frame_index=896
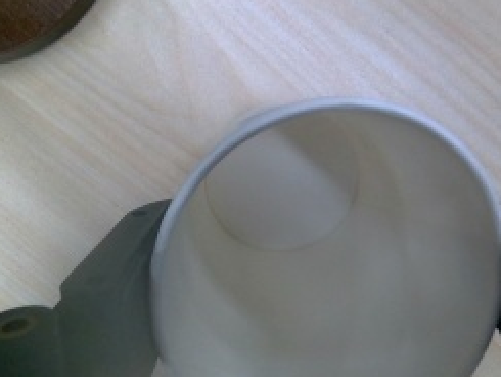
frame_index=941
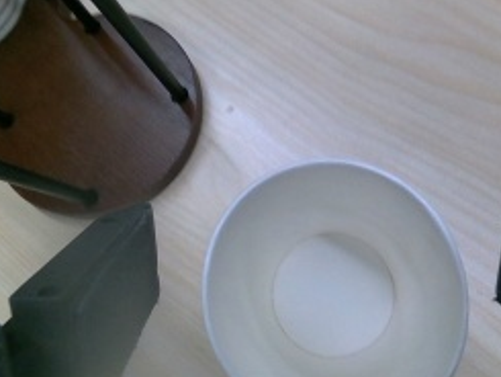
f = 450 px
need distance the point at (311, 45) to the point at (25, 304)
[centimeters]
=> I'd say 19.1 cm.
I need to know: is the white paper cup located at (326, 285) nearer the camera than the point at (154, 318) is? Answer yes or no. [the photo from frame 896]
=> No
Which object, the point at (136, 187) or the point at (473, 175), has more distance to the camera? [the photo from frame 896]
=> Probably the point at (136, 187).
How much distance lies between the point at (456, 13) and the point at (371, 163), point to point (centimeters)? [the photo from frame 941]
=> It's about 8.8 cm.
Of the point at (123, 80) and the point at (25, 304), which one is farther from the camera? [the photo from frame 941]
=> The point at (123, 80) is further.
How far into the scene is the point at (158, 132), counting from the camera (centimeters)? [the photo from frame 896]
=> Looks like 16.0 cm.
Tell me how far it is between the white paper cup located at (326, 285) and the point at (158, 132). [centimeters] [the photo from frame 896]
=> They're about 7.9 cm apart.
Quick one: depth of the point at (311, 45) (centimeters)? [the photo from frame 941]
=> It's about 22.3 cm away.
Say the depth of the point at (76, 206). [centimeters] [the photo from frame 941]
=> The camera is 21.4 cm from the point at (76, 206).
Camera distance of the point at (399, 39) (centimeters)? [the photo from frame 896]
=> The point at (399, 39) sits about 15.2 cm away.
